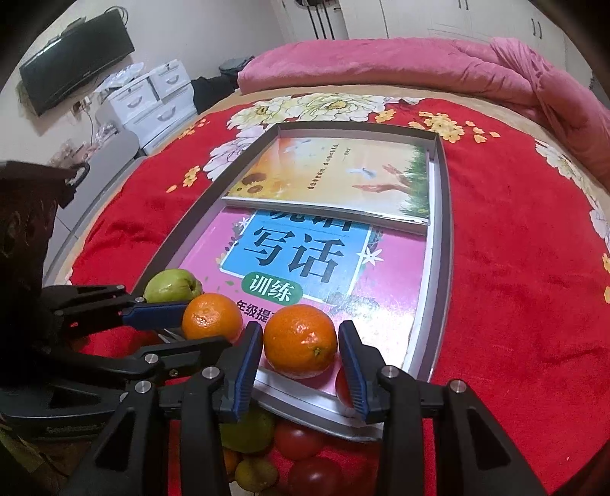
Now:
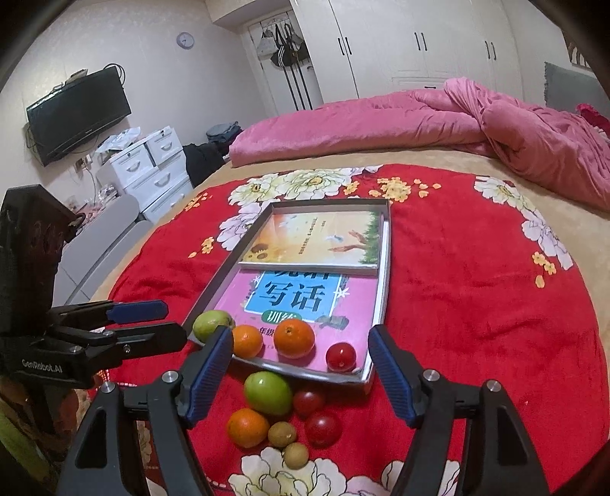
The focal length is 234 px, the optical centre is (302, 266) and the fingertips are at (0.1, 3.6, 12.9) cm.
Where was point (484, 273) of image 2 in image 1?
[558, 266]
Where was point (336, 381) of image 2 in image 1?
[340, 434]
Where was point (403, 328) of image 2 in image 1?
[464, 331]
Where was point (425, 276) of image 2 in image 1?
[493, 251]
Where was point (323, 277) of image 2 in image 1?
[342, 227]
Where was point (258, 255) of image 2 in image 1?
[250, 187]
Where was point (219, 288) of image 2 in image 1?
[191, 232]
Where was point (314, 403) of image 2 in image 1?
[306, 447]
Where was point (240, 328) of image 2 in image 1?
[208, 298]
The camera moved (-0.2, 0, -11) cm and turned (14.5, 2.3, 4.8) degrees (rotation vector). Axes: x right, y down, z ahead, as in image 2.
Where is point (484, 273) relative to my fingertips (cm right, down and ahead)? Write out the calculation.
Match in image 1: (558, 266)
Lens distortion: too large to triangulate
Depth by eye ≈ 22.8 cm
Right of the camera ≈ 22.8 cm
Down from the camera ≈ 0.8 cm
Offset = (right, down, depth) − fingertips = (22.8, 0.8, 22.8) − (0.1, 3.6, 12.9) = (22.7, -2.8, 9.9) cm
Between the fingers? no
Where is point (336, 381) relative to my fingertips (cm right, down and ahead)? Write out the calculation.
Match in image 1: (340, 434)
Lens distortion: too large to triangulate
Depth by eye ≈ 17.4 cm
Right of the camera ≈ 2.8 cm
Down from the camera ≈ 9.4 cm
Offset = (right, down, depth) − fingertips = (2.8, 9.4, 17.4) − (0.1, 3.6, 12.9) = (2.7, 5.8, 4.5) cm
Between the fingers? no
